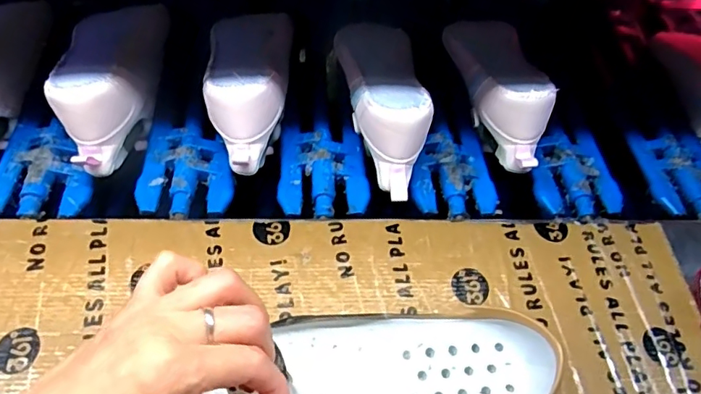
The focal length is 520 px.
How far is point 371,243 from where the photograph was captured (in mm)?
456

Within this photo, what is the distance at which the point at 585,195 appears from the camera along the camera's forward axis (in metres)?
0.550

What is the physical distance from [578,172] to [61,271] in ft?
1.677

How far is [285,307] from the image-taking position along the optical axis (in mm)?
416

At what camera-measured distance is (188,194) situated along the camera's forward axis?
0.506 meters

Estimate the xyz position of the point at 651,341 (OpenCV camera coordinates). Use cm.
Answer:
(25.2, 12.1, 43.3)

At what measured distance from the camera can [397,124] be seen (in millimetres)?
477

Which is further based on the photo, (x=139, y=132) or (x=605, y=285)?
(x=139, y=132)

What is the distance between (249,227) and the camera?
0.453 meters

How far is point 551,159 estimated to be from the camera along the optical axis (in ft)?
1.910

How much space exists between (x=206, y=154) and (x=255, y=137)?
0.076m

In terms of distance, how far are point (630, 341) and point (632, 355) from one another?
1.2cm

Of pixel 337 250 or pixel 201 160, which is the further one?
pixel 201 160

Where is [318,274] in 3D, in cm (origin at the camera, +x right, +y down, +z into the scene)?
(-2.7, 6.5, 43.4)

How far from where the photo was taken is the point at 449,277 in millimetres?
446

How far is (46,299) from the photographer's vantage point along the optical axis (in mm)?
400

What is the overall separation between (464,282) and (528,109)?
0.185 meters

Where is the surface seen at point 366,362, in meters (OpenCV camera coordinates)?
(0.012, 0.122, 0.381)

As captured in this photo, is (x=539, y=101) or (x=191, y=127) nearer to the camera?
(x=539, y=101)

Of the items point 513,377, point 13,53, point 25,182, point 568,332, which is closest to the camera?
point 513,377

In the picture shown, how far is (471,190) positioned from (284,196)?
20.0cm

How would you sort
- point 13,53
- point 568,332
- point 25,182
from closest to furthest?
point 568,332
point 25,182
point 13,53

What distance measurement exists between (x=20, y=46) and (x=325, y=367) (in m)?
0.478
